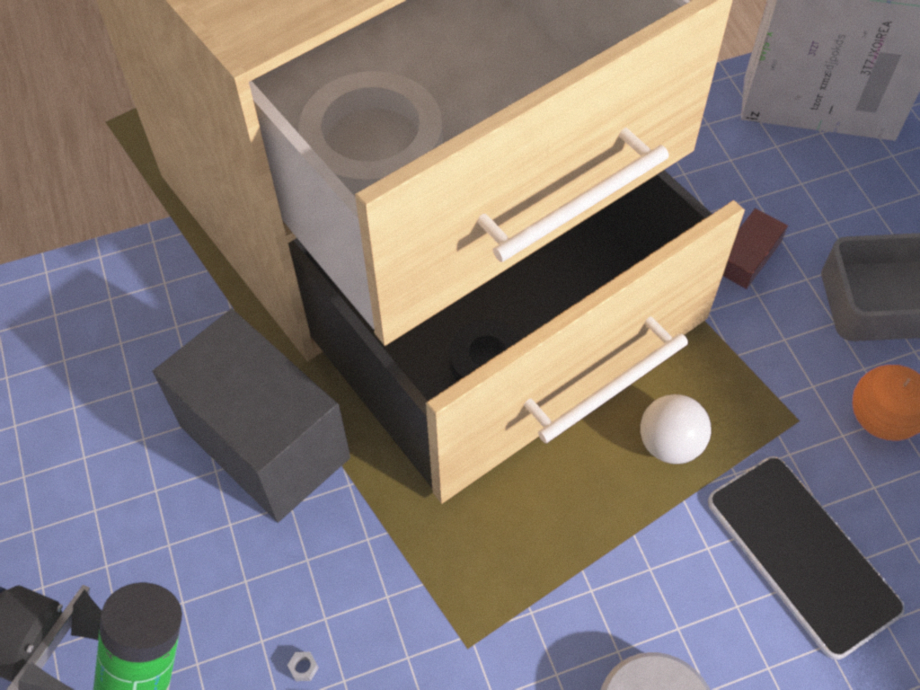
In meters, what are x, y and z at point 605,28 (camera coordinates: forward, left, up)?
(0.854, -0.113, 0.246)

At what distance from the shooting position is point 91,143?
2.274 metres

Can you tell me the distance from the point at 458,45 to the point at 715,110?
331 mm

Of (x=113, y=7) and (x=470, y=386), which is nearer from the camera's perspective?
(x=470, y=386)

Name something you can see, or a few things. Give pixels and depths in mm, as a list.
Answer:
- nut [296,659]: 832 mm

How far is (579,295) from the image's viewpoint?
3.263 feet

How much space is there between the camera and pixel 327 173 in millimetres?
690

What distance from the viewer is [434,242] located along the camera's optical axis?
715 millimetres

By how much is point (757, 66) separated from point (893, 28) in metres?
0.125

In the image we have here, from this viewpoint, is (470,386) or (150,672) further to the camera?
(470,386)

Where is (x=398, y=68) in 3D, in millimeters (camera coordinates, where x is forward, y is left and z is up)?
(909, 51, 228)

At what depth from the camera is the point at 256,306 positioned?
100.5 centimetres

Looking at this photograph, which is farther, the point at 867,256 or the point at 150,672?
the point at 867,256

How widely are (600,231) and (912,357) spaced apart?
0.299 meters

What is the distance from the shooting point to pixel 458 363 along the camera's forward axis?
93.7cm

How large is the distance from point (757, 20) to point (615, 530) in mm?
1856

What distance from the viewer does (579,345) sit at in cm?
83.4

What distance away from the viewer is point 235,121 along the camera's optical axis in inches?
28.79
